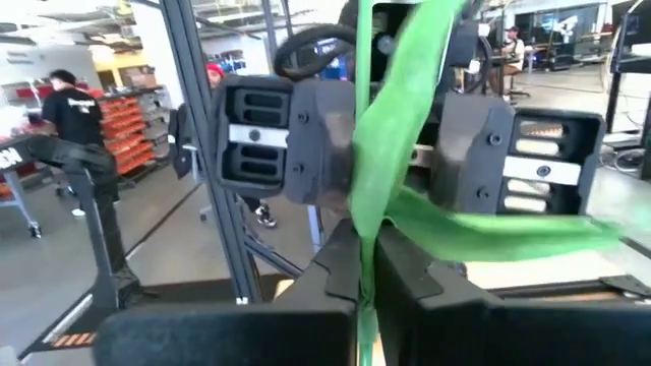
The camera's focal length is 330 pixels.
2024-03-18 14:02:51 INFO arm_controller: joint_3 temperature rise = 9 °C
Prompt: Give me the depth of the point seen at (488, 233). [meters] No need to be exact. Just the number.
Response: 0.1

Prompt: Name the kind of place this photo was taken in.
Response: A workshop or robotics lab

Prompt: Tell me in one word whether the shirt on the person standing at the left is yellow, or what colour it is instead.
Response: Black

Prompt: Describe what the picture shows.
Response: A strip of bright green material hangs in front of dark gripper hardware, with a workshop, shelves of bins and a few people in the background.

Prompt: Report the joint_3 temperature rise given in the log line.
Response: The joint_3 temperature rise is 9 °C.

Prompt: Please report the distance between the lens and pixel (31, 322). [meters] No need to be exact. Just the number.
Response: 2.1

